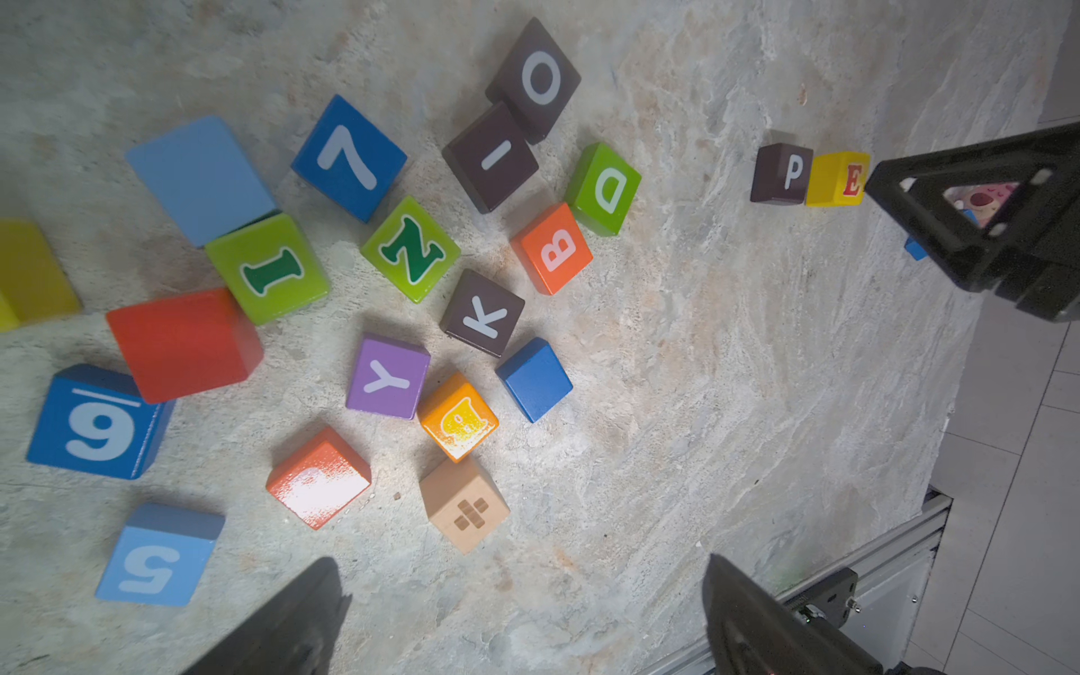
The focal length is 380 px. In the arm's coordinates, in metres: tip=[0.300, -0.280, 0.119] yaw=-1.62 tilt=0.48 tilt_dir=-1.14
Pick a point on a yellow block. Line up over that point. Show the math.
Yellow block: at (841, 170)
Where the gripper would land: (444, 428)
Gap right in the picture ~ 0.252 m
Gap up in the picture ~ 0.117 m
Picture right, in the arm's axes = (cos(yaw), sin(yaw)) = (cos(-1.62), sin(-1.62)) = (-0.049, -0.999)
Picture up, in the arm's axes = (-sin(yaw), cos(yaw)) = (0.999, -0.049)
Move = gap right * picture right + gap up * picture up = 0.252 * (-0.049, -0.999) + 0.117 * (0.999, -0.049) = (0.105, -0.257) m
Goal = tip + move = (0.300, -0.280) + (0.105, -0.257) = (0.405, -0.537) m
Length of the move = sqrt(0.105**2 + (-0.257)**2) = 0.278 m
Already lined up (within 0.02 m)? 0.278 >= 0.02, so no
